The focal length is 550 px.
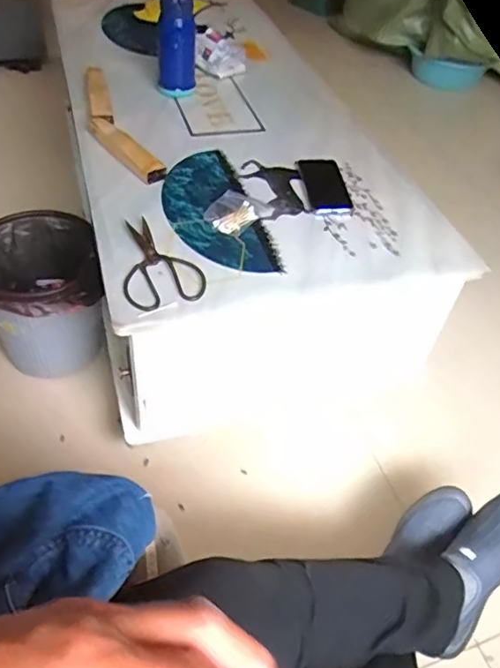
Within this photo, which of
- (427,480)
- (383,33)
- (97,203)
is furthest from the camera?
(383,33)

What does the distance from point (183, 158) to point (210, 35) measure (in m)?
0.430

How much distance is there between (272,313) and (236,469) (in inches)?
13.53

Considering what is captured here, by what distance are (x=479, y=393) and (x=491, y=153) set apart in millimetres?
1178

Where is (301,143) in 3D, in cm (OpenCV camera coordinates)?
(10.1, -37.7, 108.7)

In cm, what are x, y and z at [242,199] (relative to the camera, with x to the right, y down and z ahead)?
(-1.4, -23.3, 95.5)

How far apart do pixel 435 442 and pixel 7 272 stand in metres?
0.933

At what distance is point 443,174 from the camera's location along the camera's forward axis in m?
1.748

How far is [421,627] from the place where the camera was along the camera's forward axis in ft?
2.225

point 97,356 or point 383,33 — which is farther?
point 383,33

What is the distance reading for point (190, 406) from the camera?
949mm

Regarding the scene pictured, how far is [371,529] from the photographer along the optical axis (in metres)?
0.997

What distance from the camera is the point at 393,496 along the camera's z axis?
3.366ft

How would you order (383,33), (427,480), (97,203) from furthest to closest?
1. (383,33)
2. (427,480)
3. (97,203)

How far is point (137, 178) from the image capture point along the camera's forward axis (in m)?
0.959

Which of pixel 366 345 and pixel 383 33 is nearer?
pixel 366 345

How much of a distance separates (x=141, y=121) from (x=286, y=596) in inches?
38.14

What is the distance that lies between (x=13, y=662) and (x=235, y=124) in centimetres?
112.4

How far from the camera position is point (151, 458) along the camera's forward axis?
106.6 centimetres

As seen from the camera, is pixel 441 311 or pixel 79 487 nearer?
pixel 79 487

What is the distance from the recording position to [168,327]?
0.788 meters

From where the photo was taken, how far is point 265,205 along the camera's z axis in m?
0.963

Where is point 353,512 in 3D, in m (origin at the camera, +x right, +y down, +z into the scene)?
(0.187, 0.324, 1.020)
